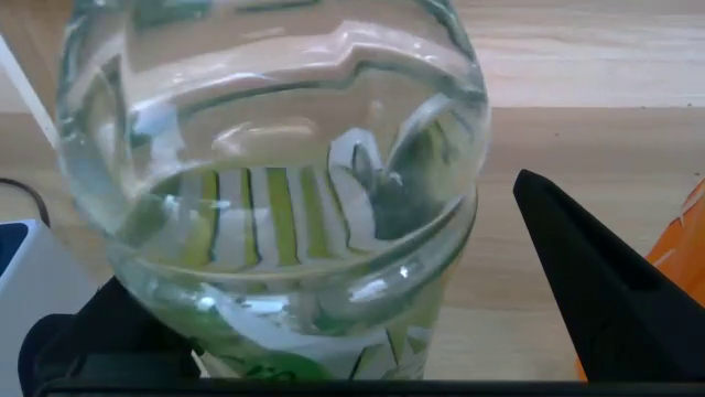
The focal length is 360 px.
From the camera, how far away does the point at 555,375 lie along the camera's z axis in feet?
0.648

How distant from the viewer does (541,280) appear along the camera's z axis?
250mm

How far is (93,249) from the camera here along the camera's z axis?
0.285 m

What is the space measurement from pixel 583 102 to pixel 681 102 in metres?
0.120

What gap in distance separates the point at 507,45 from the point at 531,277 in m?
0.284

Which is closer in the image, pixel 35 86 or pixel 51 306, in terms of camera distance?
pixel 51 306

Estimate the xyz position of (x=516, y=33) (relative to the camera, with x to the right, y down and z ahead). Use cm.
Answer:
(18.5, -18.7, 40.1)

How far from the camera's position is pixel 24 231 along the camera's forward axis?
195mm

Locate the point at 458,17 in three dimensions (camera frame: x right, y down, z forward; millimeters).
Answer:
(118, -200, 392)

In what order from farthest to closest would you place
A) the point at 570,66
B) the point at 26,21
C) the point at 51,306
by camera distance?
the point at 570,66 → the point at 26,21 → the point at 51,306

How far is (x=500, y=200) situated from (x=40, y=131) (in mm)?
546

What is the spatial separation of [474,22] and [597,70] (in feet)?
0.539

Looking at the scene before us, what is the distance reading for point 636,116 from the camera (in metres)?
0.434

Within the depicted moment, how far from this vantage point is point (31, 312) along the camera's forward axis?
0.178 metres

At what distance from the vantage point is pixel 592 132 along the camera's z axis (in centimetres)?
40.7

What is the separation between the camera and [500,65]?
425mm

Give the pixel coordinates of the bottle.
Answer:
(275, 165)

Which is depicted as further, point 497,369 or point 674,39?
point 674,39
